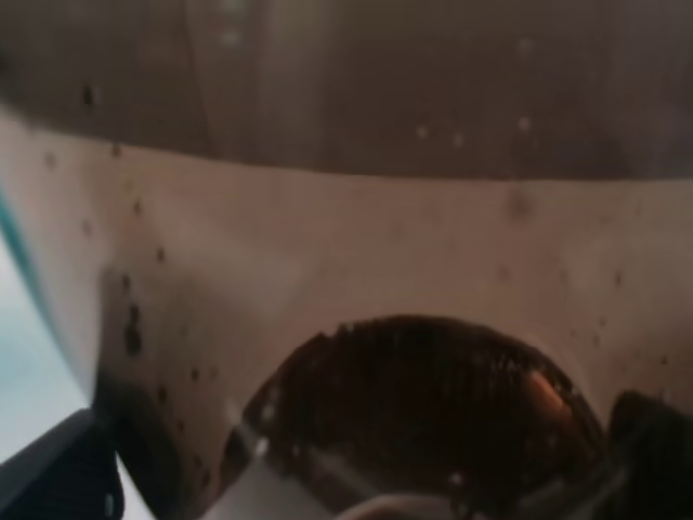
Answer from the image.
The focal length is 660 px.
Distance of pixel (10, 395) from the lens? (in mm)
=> About 244 mm.
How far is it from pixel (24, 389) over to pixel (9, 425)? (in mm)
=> About 15 mm.
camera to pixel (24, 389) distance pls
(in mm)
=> About 246 mm.
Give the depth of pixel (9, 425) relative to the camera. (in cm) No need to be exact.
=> About 23 cm.
